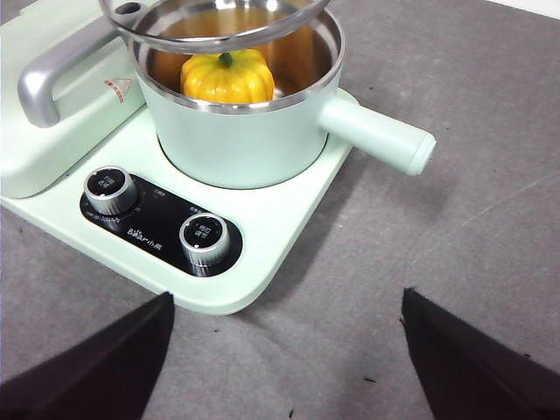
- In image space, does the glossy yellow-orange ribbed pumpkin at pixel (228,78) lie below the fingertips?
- no
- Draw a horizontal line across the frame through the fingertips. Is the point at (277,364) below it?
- yes
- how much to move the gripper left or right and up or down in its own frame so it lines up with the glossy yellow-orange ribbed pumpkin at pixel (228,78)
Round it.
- 0.05 m to the left and 0.05 m up
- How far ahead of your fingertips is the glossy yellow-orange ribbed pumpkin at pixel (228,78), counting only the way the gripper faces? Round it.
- about 0.23 m
